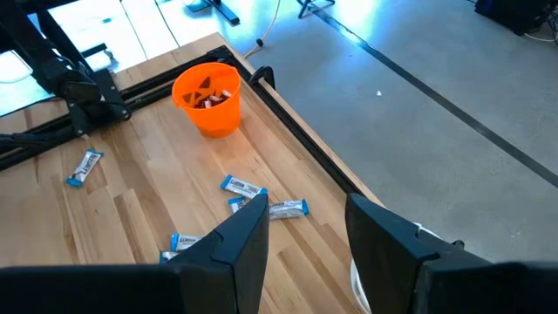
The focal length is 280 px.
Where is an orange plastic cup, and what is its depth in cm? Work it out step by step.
Position in the image: (212, 78)
Edges: (206, 63), (206, 135)
Span in the image = 135 - 63 = 72 px
Real span ≈ 16.8 cm
Distance = focal length · real span / span in the image = 280 · 16.8 / 72 = 65.3 cm
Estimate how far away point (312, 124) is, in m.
1.809
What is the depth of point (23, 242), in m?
0.548
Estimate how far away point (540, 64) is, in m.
2.020
